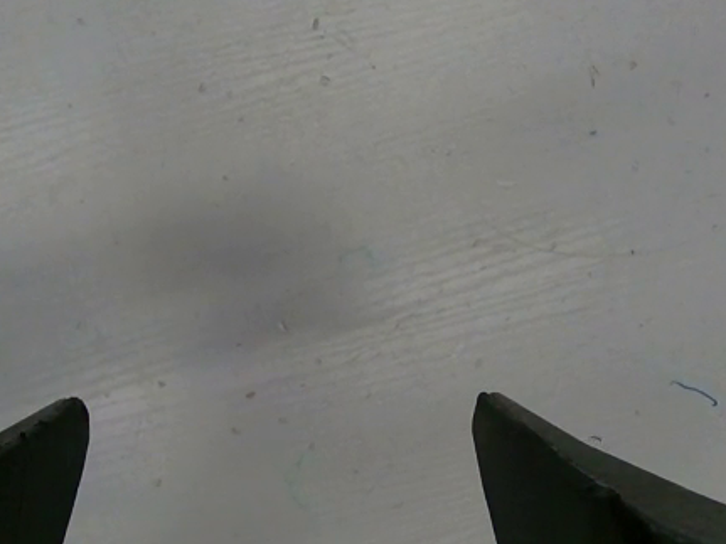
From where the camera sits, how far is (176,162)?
0.224 meters

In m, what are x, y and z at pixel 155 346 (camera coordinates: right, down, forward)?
(-0.076, 0.027, 0.234)

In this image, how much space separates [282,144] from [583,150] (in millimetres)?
110

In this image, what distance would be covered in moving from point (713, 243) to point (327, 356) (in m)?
0.155

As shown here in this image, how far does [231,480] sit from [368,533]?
60 millimetres

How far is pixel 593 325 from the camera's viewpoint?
260 mm

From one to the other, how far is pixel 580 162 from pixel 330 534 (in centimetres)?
17.2

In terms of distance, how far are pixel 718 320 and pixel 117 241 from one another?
0.765 feet

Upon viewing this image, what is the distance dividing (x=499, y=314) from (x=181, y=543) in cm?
15.3

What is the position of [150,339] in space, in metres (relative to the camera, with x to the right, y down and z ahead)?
(-0.077, 0.024, 0.233)

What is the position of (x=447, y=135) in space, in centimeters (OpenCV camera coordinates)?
(2.9, -4.8, 23.7)

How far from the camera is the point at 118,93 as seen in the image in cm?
21.7

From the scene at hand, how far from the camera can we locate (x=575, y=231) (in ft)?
0.826

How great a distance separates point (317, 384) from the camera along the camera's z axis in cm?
24.6

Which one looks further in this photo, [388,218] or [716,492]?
[716,492]

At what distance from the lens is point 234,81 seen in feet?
0.729

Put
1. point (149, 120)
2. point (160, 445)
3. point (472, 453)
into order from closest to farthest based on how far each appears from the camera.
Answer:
point (149, 120), point (160, 445), point (472, 453)

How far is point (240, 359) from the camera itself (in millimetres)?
240

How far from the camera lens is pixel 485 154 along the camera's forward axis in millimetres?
241

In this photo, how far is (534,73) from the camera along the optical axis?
0.782ft

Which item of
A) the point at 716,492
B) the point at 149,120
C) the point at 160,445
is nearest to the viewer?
the point at 149,120

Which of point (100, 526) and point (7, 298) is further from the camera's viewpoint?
point (100, 526)

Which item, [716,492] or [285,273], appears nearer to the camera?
[285,273]
